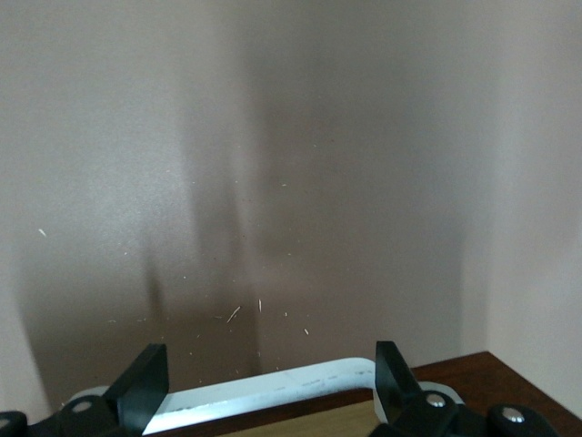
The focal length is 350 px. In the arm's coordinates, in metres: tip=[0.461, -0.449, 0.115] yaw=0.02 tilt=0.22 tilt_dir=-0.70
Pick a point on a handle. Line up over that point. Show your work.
Handle: at (272, 390)
Going straight down, the gripper lands at: (271, 355)
Offset right in the image ≈ -0.001 m
Offset up in the image ≈ -0.005 m
Image right, in the arm's axes = (cos(yaw), sin(yaw)) = (cos(0.02), sin(0.02)) = (1.000, 0.020)
Image up, in the arm's axes = (-sin(yaw), cos(yaw)) = (-0.020, 1.000)
Move = offset right · image right + offset up · image up = -0.001 · (1.000, 0.020) + (-0.005) · (-0.020, 1.000) = (-0.001, -0.005) m
Goal = tip + move = (0.461, -0.449) + (-0.001, -0.005) = (0.460, -0.454) m
Length of the move = √((-0.001)² + (-0.005)²) = 0.005 m
Lined up already (within 0.02 m)? 0.005 < 0.02, so yes
